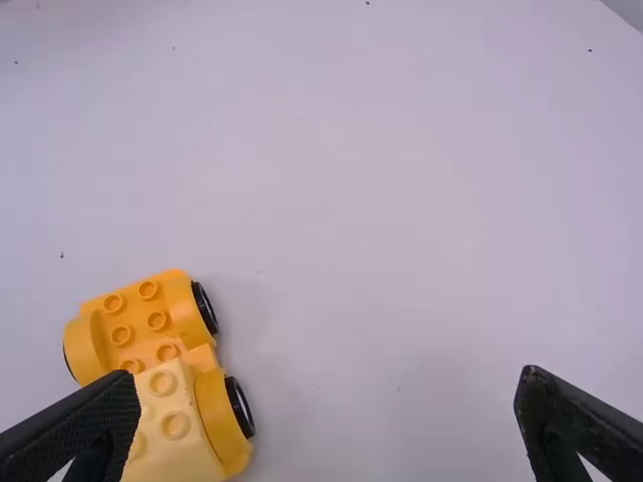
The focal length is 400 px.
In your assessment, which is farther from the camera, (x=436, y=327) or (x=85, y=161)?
(x=85, y=161)

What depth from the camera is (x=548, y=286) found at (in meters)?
0.209

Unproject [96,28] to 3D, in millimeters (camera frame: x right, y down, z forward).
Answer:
(-171, -165, 296)

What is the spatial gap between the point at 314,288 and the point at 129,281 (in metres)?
0.098

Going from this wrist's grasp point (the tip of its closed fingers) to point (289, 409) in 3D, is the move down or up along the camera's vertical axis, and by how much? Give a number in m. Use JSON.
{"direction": "down", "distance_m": 0.040}

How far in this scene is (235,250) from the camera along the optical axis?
215mm

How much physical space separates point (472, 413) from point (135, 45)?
1.064ft

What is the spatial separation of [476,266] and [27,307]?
0.235 meters

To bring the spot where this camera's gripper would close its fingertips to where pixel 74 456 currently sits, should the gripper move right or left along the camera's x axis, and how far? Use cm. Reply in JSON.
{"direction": "left", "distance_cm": 4.7}

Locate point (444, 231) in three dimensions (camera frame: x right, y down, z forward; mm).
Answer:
(69, -8, 223)

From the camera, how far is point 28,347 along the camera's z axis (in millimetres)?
190

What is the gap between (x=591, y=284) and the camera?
21.0 cm

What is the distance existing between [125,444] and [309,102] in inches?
9.00

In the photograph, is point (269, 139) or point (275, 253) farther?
point (269, 139)

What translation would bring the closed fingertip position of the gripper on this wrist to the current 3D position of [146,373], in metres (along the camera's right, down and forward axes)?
(-0.067, 0.013, 0.053)

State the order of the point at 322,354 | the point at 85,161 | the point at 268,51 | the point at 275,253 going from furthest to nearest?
the point at 268,51
the point at 85,161
the point at 275,253
the point at 322,354

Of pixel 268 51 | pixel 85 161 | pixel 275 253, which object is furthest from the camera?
pixel 268 51

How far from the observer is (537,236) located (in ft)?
0.731

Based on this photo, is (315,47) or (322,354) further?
(315,47)

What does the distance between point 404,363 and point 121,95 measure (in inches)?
9.80

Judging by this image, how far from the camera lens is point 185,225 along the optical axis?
0.221 metres

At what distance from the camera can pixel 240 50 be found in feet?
0.942

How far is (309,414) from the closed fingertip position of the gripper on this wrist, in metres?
0.094

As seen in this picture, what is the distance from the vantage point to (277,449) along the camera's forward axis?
0.565ft

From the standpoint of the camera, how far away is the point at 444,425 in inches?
7.00

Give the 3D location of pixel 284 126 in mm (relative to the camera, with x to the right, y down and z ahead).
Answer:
(-25, -78, 255)

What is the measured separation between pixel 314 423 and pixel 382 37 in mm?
271
